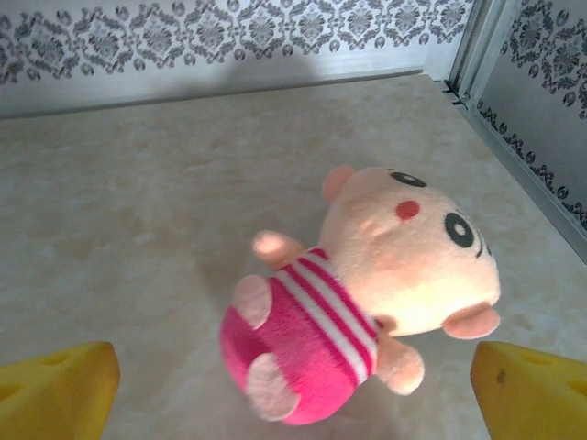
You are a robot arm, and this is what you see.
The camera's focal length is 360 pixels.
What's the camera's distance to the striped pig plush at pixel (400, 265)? 20 cm
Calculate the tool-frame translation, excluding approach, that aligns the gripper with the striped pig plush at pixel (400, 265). 6 cm to the right and 3 cm down
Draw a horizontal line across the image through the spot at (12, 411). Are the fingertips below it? no
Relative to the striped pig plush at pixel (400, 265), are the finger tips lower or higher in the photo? lower
